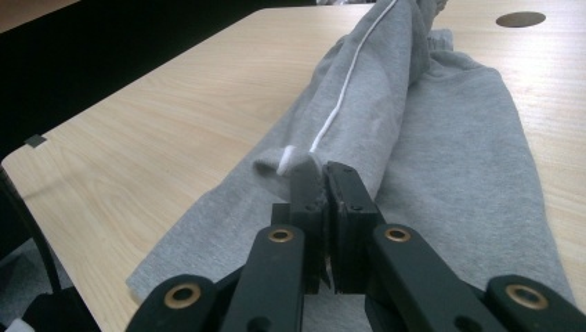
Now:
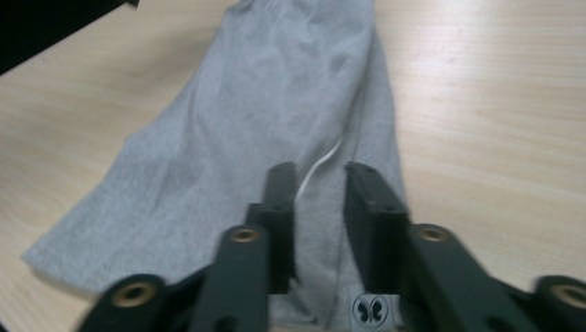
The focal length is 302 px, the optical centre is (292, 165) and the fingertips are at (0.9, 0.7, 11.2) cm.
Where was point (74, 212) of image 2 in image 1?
[165, 237]
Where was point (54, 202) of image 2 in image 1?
[161, 229]
